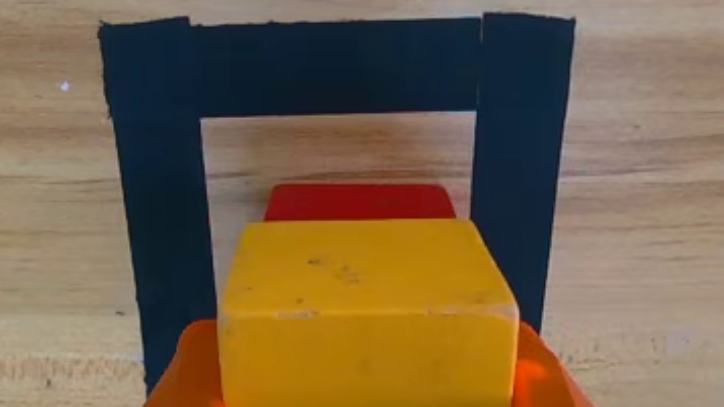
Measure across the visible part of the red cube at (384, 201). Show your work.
Real span ≈ 4.0 cm
Endpoints: (268, 201), (451, 201)
Span in pixels = 451 - 268 = 183 px
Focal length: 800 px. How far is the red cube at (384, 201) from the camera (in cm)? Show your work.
Depth = focal length × real span / span in pixels = 800 × 4.0 / 183 = 17.5 cm
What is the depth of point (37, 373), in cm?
20.9
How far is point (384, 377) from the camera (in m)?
0.115
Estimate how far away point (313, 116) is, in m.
0.179
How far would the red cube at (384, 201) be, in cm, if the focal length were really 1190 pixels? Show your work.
Depth = focal length × real span / span in pixels = 1190 × 4.0 / 183 = 26.0 cm
